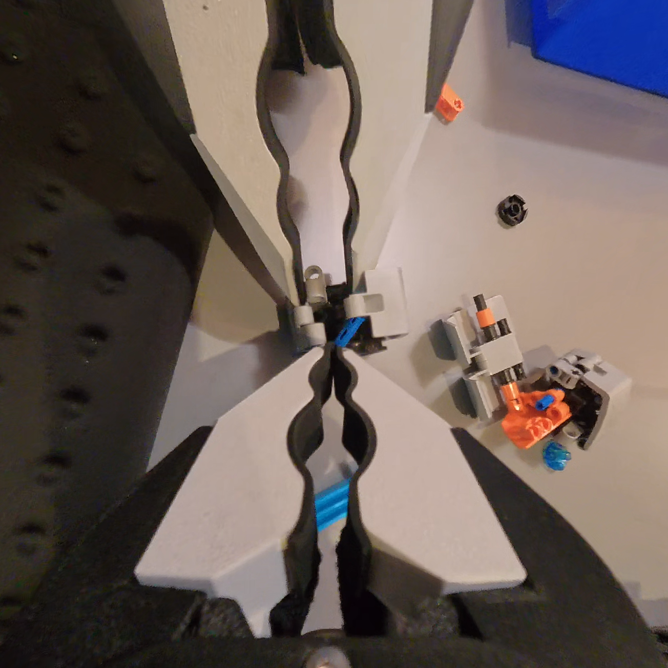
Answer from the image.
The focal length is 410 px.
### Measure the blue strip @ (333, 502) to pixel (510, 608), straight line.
approx. 116 mm

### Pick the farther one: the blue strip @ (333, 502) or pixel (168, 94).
the blue strip @ (333, 502)

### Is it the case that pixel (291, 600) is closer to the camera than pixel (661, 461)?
yes

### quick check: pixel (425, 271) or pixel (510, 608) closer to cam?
pixel (510, 608)

